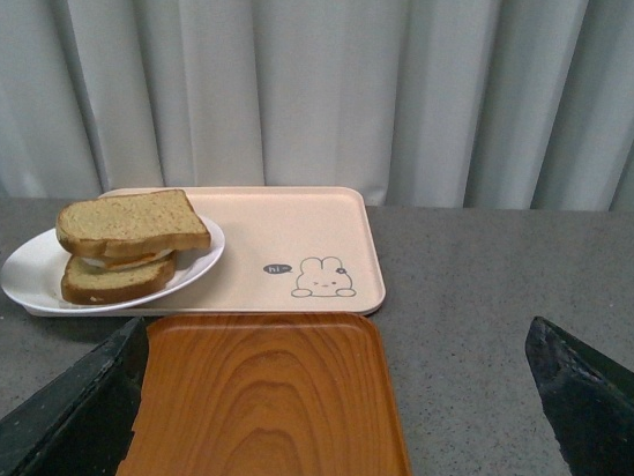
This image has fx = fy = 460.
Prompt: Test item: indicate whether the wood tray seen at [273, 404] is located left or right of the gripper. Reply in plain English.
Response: From what I can see, left.

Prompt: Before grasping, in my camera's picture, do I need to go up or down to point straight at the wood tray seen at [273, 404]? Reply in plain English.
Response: The gripper should go down.

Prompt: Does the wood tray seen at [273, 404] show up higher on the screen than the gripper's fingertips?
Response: No.

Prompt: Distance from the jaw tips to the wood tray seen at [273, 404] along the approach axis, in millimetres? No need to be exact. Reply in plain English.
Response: About 171 mm.

